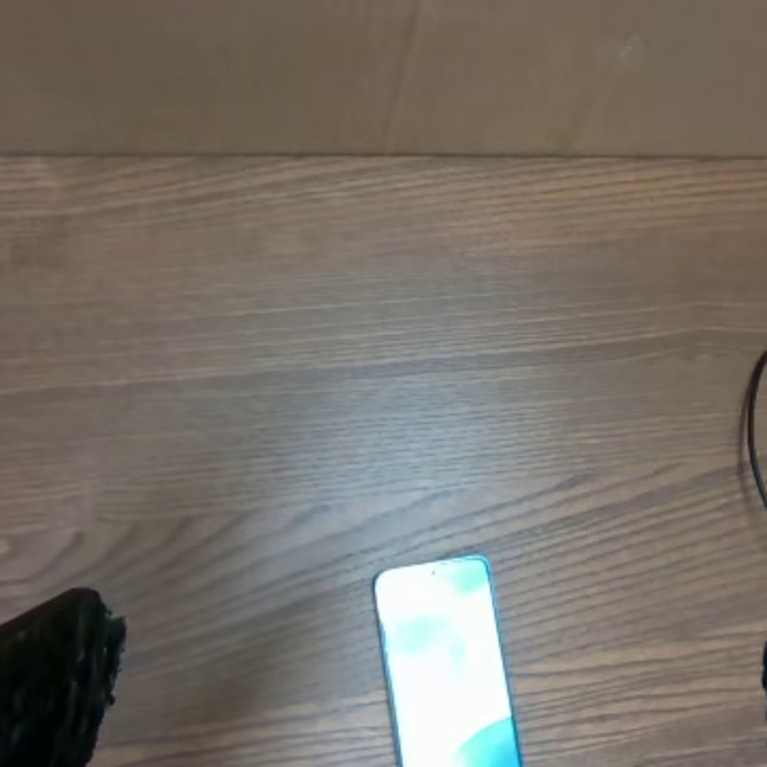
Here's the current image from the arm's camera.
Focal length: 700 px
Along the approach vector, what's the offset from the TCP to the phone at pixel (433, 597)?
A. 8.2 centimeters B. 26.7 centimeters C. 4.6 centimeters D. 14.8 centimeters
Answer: B.
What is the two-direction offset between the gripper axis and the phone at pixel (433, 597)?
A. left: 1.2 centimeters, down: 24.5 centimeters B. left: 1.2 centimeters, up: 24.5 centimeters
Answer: A.
